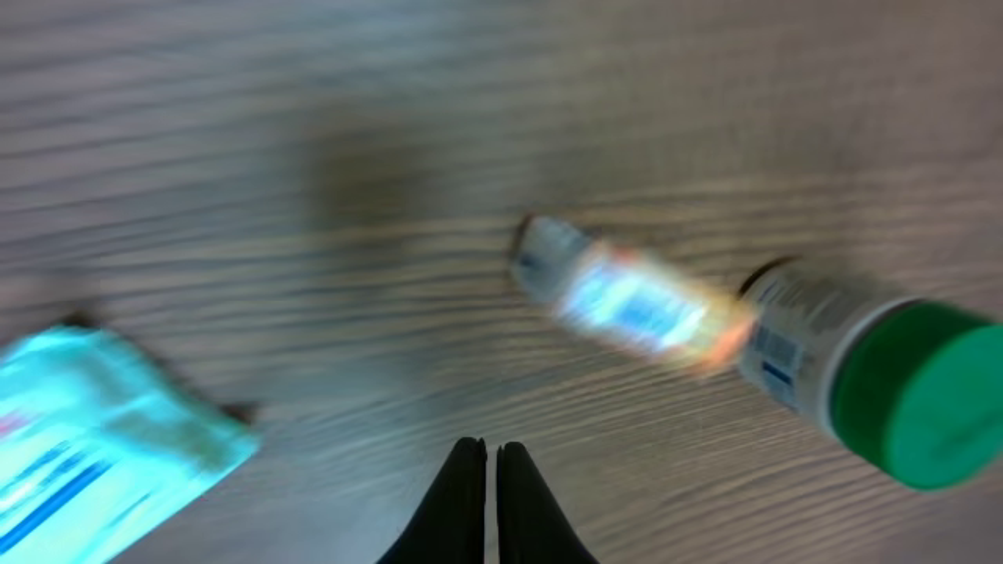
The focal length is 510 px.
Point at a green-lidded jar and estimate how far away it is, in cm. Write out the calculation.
Location: (872, 357)
Endpoints: (846, 446), (899, 288)
Size in the image = sqrt((899 - 846)^2 + (446 - 288)^2) = 167 px
Actual size: about 6.4 cm
Depth = focal length * actual size / size in the image = 510 * 6.4 / 167 = 19.5 cm
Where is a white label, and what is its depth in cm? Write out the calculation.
Location: (820, 304)
Endpoints: (771, 394), (842, 274)
Size in the image = sqrt((842 - 771)^2 + (394 - 274)^2) = 139 px
Actual size: about 6.0 cm
Depth = focal length * actual size / size in the image = 510 * 6.0 / 139 = 22.0 cm
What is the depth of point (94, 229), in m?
0.17
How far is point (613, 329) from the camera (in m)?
0.18
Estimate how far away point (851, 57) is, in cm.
22.6
